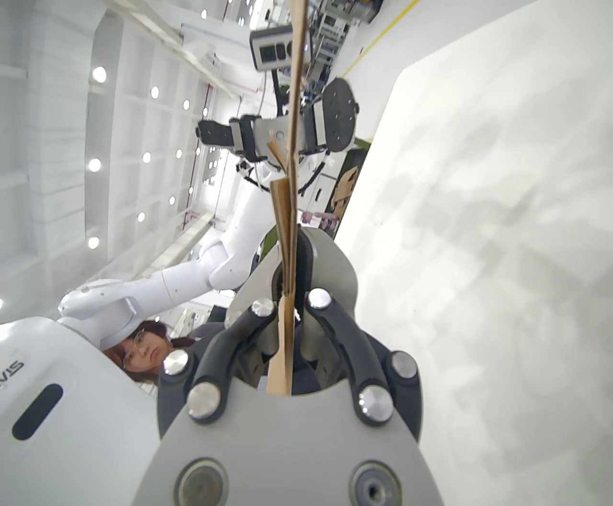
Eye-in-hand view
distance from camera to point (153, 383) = 789 millimeters
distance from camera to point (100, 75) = 3381 millimeters
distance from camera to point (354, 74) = 3057 millimeters
